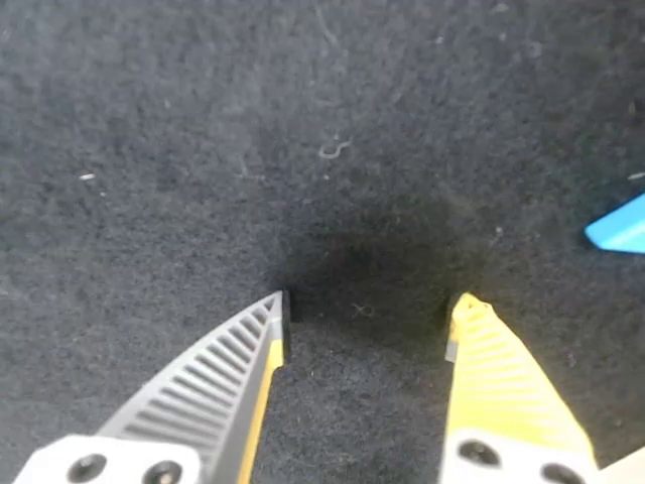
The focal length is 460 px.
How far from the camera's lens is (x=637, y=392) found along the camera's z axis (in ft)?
0.415

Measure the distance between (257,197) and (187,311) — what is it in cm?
3.9

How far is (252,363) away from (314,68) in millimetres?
58

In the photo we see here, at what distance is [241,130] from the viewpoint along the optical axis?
8.9cm

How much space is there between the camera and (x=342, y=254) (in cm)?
10.5

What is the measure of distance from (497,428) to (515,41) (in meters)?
0.066

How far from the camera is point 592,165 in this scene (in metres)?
0.091

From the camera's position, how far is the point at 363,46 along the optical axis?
0.080m

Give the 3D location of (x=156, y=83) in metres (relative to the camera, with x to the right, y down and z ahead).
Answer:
(-0.029, -0.028, 0.085)

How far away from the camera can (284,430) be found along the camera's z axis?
0.468ft

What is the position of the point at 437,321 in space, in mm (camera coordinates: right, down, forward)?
(32, 21, 115)

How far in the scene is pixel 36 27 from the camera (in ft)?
0.263

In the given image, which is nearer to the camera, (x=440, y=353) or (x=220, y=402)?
(x=220, y=402)

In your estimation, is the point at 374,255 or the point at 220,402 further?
the point at 374,255

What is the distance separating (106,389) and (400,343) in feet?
0.286

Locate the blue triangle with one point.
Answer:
[621, 227]

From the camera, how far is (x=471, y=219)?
0.322 ft
